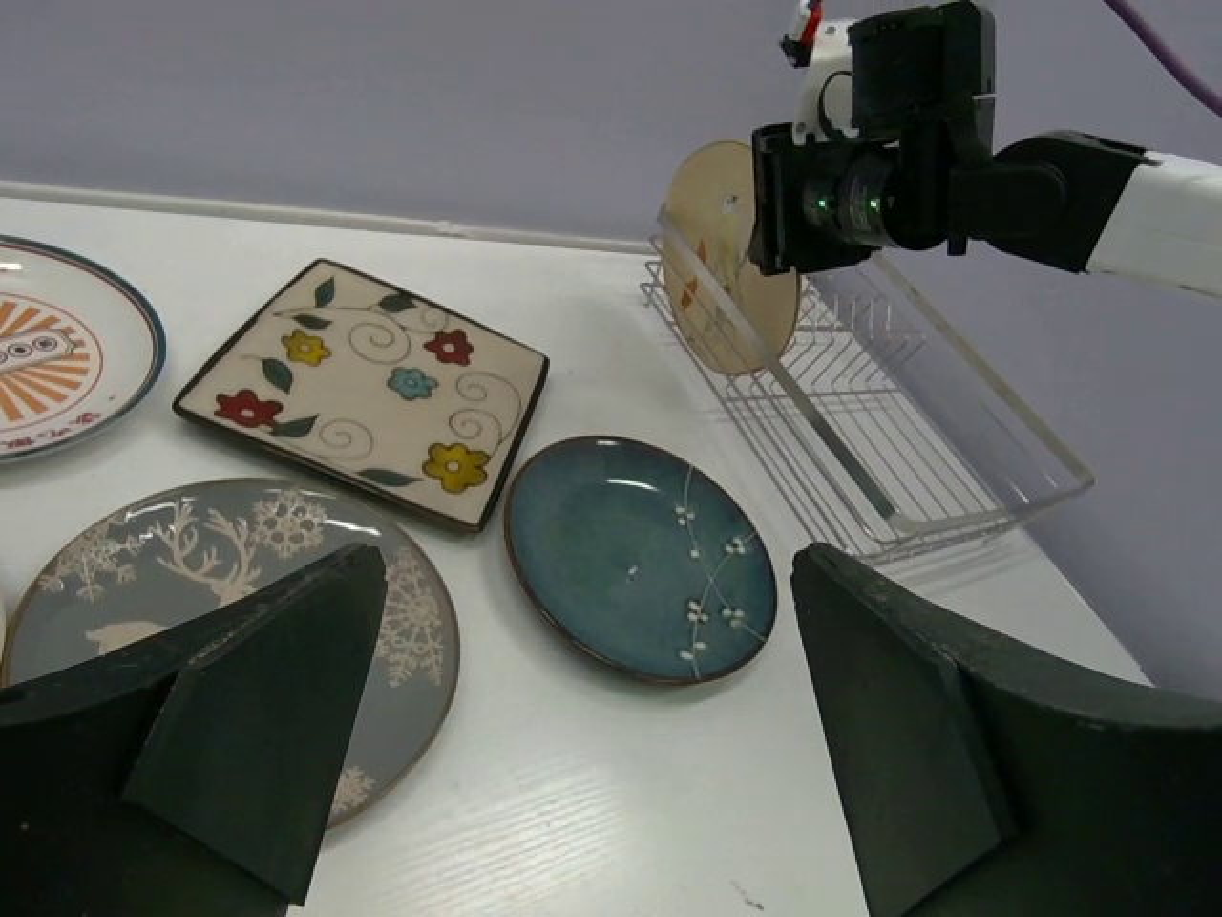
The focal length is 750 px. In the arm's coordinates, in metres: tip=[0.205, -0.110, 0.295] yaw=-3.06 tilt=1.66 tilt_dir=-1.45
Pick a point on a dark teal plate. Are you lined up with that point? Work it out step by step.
Dark teal plate: pixel (634, 553)
Going straight down, the gripper lands: below the picture
Gap right in the picture: about 0.135 m
Gap up in the picture: about 0.251 m
Picture right, in the arm's axes = (cos(yaw), sin(yaw)) = (cos(-3.06), sin(-3.06)) = (-0.997, -0.082)
Picture up, in the arm's axes = (-sin(yaw), cos(yaw)) = (0.082, -0.997)
Move = gap right * picture right + gap up * picture up = 0.135 * (-0.997, -0.082) + 0.251 * (0.082, -0.997) = (-0.114, -0.261) m
Target = tip + move = (0.205, -0.110) + (-0.114, -0.261) = (0.091, -0.371) m
Distance to move = sqrt((-0.114)^2 + (-0.261)^2) = 0.285 m
Lined up (within 0.02 m)? 0.285 >= 0.02, so no
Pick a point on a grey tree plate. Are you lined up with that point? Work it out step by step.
Grey tree plate: pixel (193, 549)
Going straight down, the gripper lands: below the picture
Gap right in the picture: about -0.137 m
Gap up in the picture: about 0.168 m
Picture right, in the arm's axes = (cos(yaw), sin(yaw)) = (cos(-3.06), sin(-3.06)) = (-0.997, -0.082)
Picture up, in the arm's axes = (-sin(yaw), cos(yaw)) = (0.082, -0.997)
Move = gap right * picture right + gap up * picture up = -0.137 * (-0.997, -0.082) + 0.168 * (0.082, -0.997) = (0.150, -0.156) m
Target = tip + move = (0.205, -0.110) + (0.150, -0.156) = (0.355, -0.266) m
Distance to move = sqrt(0.150^2 + (-0.156)^2) = 0.216 m
Lined up (within 0.02 m)? 0.216 >= 0.02, so no
